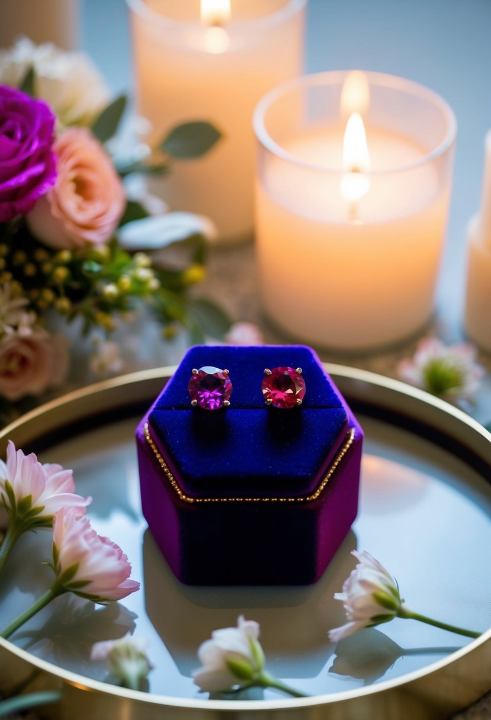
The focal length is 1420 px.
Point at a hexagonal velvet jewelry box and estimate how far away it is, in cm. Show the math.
Position in the image: (250, 473)
Opposite edges: (236, 583), (266, 346)
Size in the image = √((266 - 236)² + (583 - 346)²) = 239 px
Actual size ≈ 5.5 cm
Depth = focal length · actual size / size in the image = 1420 · 5.5 / 239 = 32.7 cm
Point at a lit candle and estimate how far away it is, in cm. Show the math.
Position in the image: (351, 206)
Opposite edges: (345, 349), (358, 72)
Size in the image = √((358 - 345)² + (349 - 72)²) = 277 px
Actual size ≈ 8.1 cm
Depth = focal length · actual size / size in the image = 1420 · 8.1 / 277 = 41.5 cm
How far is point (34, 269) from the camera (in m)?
0.395
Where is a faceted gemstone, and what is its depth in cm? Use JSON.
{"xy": [209, 387], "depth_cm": 32.8}
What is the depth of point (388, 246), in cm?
40.4
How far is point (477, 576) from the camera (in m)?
0.333
